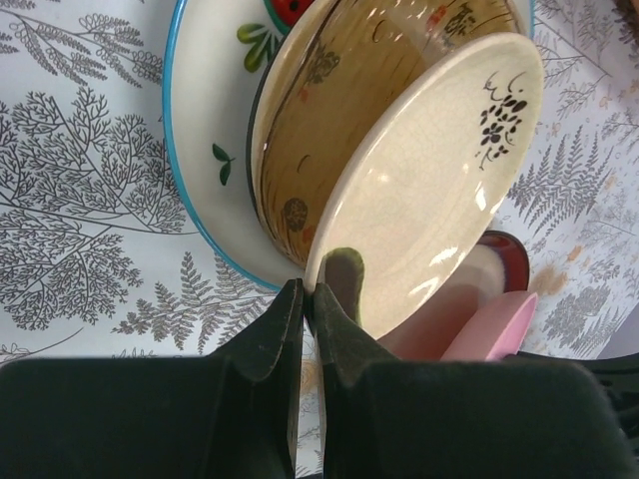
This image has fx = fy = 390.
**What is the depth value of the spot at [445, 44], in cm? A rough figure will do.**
Around 17 cm

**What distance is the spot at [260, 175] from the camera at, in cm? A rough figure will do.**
Around 16 cm

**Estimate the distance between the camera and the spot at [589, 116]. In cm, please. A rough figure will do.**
Around 31 cm

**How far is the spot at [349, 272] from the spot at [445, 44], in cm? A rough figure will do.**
Around 11 cm

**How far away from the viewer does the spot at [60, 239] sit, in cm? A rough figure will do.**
Around 16 cm

